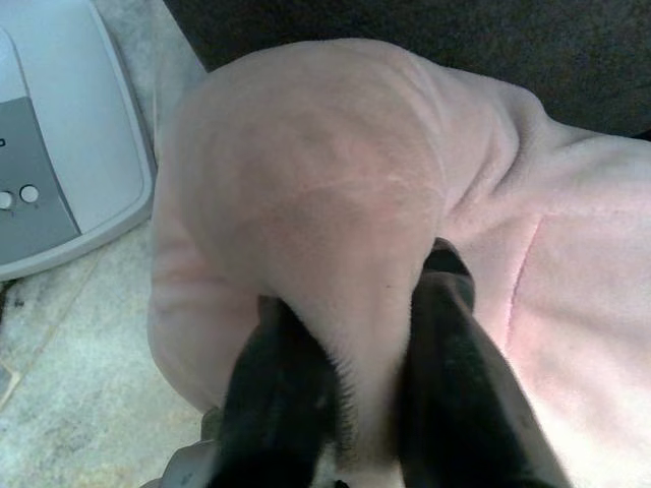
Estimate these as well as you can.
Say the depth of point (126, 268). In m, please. 0.387
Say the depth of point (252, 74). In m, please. 0.080
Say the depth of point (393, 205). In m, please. 0.061
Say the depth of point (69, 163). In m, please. 0.350
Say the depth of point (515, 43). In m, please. 0.122
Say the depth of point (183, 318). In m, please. 0.130
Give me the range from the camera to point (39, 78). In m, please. 0.356
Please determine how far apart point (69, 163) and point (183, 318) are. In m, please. 0.295
